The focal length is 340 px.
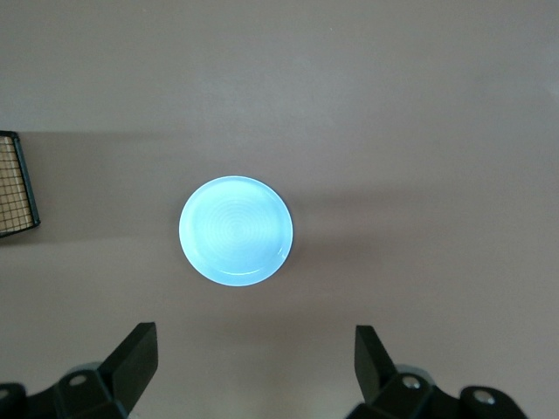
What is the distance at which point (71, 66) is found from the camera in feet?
1.71

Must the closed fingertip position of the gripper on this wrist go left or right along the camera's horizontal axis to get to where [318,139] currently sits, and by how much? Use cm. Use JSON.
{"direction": "right", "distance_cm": 6.9}

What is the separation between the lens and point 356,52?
512 millimetres

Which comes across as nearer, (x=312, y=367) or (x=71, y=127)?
(x=71, y=127)

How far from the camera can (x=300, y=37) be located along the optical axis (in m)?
0.51

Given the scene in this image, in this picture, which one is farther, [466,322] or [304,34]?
[466,322]

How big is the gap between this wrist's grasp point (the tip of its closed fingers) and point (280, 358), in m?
0.50

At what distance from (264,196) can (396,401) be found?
18.48 inches

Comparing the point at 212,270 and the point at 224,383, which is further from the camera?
the point at 224,383

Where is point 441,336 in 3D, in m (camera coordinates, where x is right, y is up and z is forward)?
(0.287, -0.226, 0.603)

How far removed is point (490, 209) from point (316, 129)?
0.32 m

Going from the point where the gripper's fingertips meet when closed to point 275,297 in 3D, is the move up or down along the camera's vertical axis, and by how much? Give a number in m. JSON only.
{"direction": "down", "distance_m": 0.091}

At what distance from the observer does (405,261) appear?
57.6 cm

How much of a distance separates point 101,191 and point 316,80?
393mm

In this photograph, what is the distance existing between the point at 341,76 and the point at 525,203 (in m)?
0.37

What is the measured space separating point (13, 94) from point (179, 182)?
0.956ft

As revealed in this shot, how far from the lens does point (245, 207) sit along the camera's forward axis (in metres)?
0.56

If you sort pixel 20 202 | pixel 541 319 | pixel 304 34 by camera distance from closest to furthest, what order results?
1. pixel 304 34
2. pixel 20 202
3. pixel 541 319

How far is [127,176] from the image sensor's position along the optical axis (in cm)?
55.3

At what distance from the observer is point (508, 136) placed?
534 mm

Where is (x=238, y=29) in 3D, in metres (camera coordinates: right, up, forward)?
(-0.065, 0.275, 0.507)

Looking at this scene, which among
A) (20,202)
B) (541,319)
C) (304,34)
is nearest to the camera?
(304,34)

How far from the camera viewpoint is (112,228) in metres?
0.57

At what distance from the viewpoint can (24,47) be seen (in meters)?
0.52

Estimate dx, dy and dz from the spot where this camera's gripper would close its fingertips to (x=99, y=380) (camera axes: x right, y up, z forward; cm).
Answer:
(-4.9, 0.4, -5.4)

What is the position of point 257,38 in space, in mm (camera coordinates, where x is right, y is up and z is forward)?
(-37, 261, 510)

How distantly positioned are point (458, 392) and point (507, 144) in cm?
45.5
